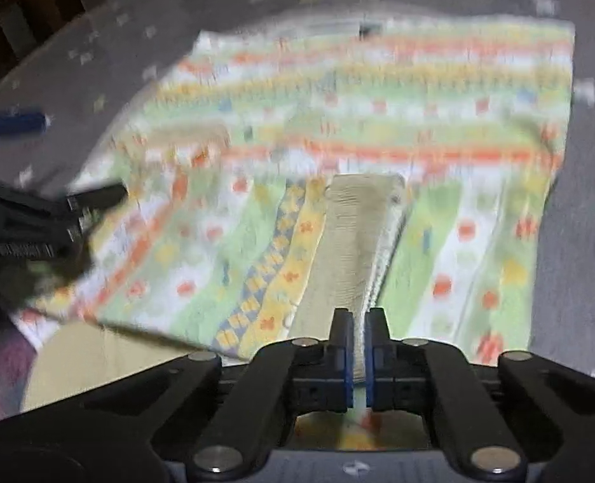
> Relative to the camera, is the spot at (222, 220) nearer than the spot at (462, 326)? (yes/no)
no
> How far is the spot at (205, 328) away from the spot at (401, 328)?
3.2 inches
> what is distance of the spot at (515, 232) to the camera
7.5 inches
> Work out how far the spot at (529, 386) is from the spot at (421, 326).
4.2 inches
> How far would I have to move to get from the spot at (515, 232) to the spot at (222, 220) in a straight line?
5.6 inches
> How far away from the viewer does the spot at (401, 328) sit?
7.1 inches
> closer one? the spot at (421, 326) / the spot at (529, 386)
the spot at (529, 386)
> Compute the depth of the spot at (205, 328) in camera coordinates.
7.7 inches
